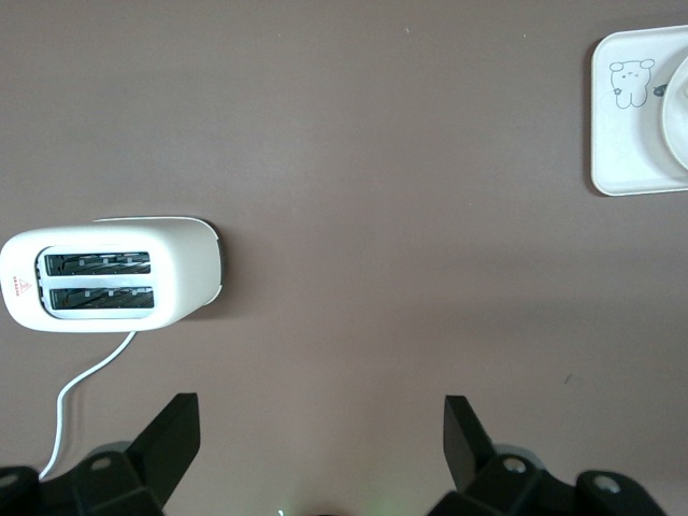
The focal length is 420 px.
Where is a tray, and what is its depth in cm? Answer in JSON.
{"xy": [625, 162], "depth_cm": 58.8}
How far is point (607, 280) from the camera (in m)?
0.618
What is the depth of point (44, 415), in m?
0.686
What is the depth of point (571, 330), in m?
0.631
